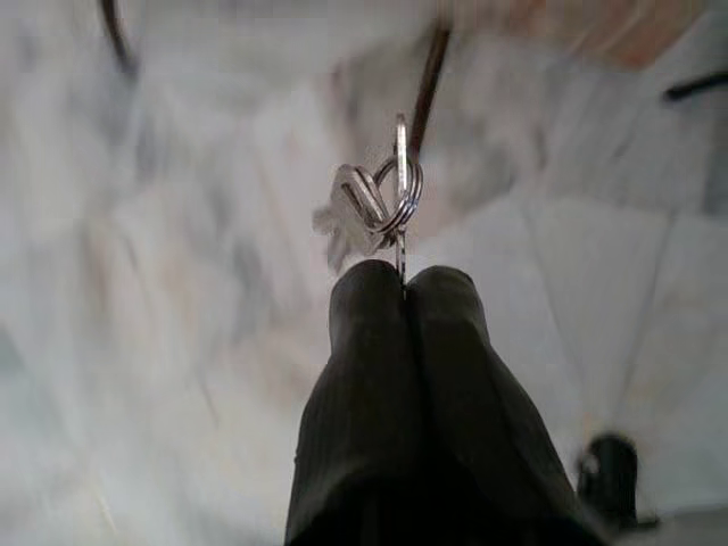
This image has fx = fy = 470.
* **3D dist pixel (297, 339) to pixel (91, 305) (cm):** 31.8
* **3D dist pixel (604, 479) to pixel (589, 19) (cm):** 55.4
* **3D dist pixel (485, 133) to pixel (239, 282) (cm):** 44.1
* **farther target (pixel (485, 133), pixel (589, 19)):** pixel (485, 133)
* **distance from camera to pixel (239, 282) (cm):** 67.1
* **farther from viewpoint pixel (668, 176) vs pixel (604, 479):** pixel (668, 176)
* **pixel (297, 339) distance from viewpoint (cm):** 65.7
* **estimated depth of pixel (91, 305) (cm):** 67.6
